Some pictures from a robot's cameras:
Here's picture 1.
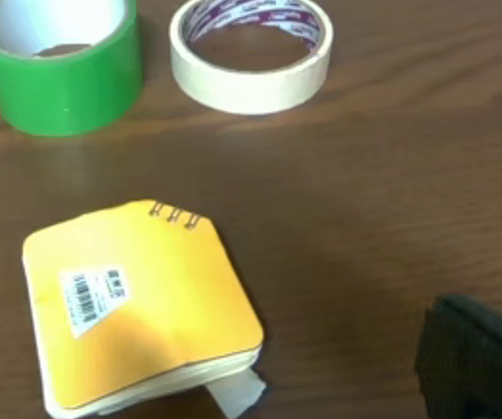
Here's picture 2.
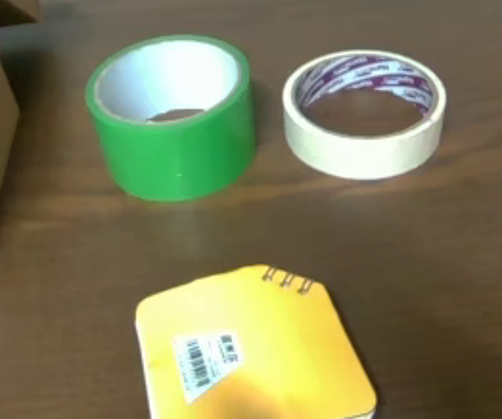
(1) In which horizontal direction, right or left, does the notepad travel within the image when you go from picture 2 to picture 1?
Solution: Left.
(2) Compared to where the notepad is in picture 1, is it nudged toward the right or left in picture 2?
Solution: Right.
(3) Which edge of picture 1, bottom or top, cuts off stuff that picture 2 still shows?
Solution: Top.
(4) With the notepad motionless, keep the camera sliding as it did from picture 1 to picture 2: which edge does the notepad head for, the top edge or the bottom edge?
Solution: The bottom edge.
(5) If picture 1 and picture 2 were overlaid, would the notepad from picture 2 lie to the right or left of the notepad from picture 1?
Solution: Right.
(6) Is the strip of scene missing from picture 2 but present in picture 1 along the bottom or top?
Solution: Bottom.
